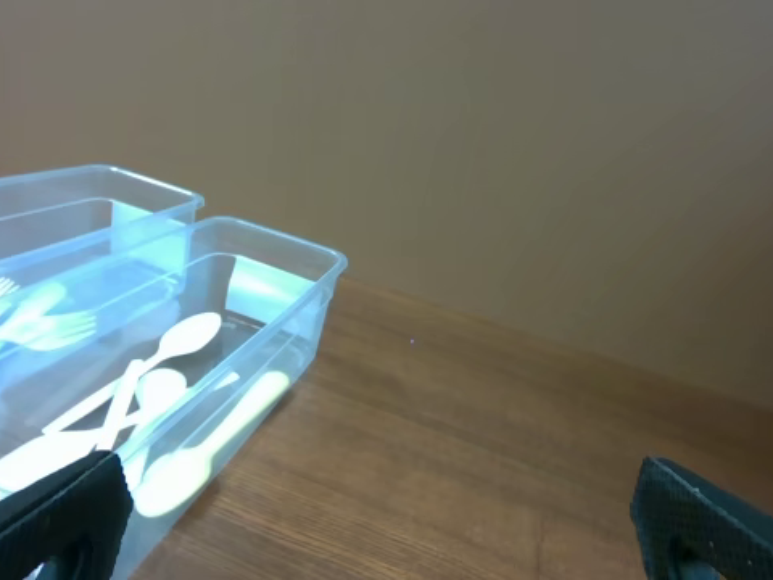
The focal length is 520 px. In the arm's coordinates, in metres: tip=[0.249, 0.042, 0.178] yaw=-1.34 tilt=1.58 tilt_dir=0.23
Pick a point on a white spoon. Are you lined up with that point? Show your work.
White spoon: pixel (179, 474)
Going straight down, the gripper lands: below the picture
Gap right in the picture ≈ -0.073 m
Gap up in the picture ≈ 0.135 m
Picture right, in the arm's axes = (cos(yaw), sin(yaw)) = (cos(-1.34), sin(-1.34)) = (0.229, -0.973)
Picture up, in the arm's axes = (-sin(yaw), cos(yaw)) = (0.973, 0.229)
Move = gap right · picture right + gap up · picture up = -0.073 · (0.229, -0.973) + 0.135 · (0.973, 0.229) = (0.115, 0.102) m
Target = tip + move = (0.249, 0.042) + (0.115, 0.102) = (0.364, 0.144) m
Length of the move = √(0.115² + 0.102²) = 0.154 m
Lined up (within 0.02 m)? 0.154 ≥ 0.02, so no
